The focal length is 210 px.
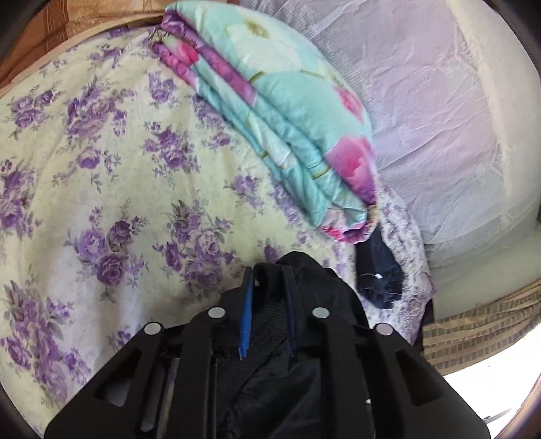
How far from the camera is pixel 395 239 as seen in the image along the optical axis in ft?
2.15

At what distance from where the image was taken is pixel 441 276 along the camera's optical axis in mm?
865

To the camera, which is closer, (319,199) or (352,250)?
(319,199)

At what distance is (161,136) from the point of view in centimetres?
15.6

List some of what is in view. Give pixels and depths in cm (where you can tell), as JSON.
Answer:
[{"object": "white lace-covered pillow", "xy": [432, 118]}, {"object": "floral bedsheet", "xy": [112, 188], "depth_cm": 11.3}, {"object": "black pants", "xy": [265, 332]}]

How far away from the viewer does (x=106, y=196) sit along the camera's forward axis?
0.11m

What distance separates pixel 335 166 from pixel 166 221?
8.14 inches

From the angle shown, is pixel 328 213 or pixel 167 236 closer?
pixel 167 236

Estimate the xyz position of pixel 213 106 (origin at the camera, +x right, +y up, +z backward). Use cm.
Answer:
(-6.5, 14.1, -21.9)

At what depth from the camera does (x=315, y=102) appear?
0.755 feet

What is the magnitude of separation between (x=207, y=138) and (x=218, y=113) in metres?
0.05

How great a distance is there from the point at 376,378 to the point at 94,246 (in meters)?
0.16

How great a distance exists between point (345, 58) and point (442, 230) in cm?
76.0

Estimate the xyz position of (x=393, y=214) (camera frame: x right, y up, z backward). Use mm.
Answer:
(437, 28, -627)

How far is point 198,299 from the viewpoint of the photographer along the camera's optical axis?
144mm

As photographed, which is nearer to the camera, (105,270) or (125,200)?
(105,270)

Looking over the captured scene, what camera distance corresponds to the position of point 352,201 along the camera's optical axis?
270mm

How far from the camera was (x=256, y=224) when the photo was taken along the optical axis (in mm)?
211
